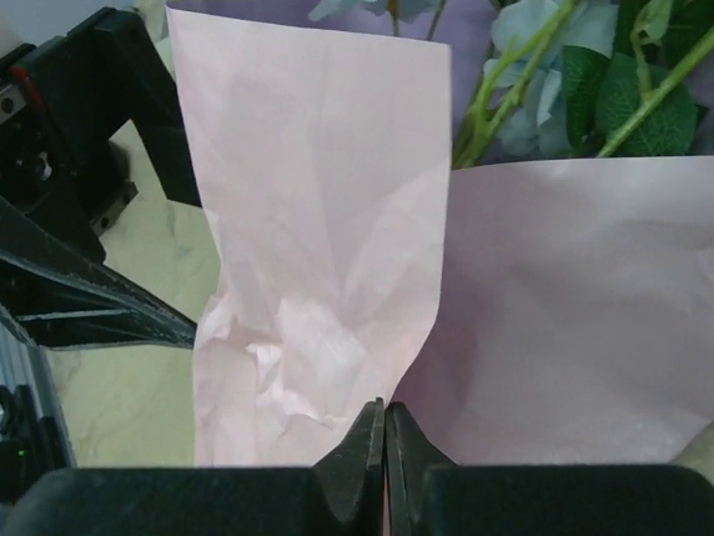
Which is farther away in this picture, the spot at pixel (116, 210) or the spot at pixel (476, 391)?
For the spot at pixel (116, 210) versus the spot at pixel (476, 391), the deeper object is the spot at pixel (116, 210).
Give me the depth of the spot at pixel (559, 351). [inches]
The camera sees the spot at pixel (559, 351) at a depth of 7.3 inches.
Find how much deeper the spot at pixel (222, 329) is than the spot at pixel (297, 431) in this image. [inches]
The spot at pixel (222, 329) is farther from the camera than the spot at pixel (297, 431) by 1.3 inches.
How far apart, point to point, are the spot at pixel (559, 351) and the spot at pixel (222, 329), in inches?
The real-world distance between the spot at pixel (559, 351) and the spot at pixel (222, 329) is approximately 5.0 inches.
What's the distance from my viewpoint to the spot at pixel (320, 402), in inches?
Relative to the camera, the spot at pixel (320, 402) sits at a depth of 6.8 inches.
How far from the camera would you say the spot at pixel (19, 108) is, in inches?
Looking through the camera, the spot at pixel (19, 108) is about 9.3 inches away.
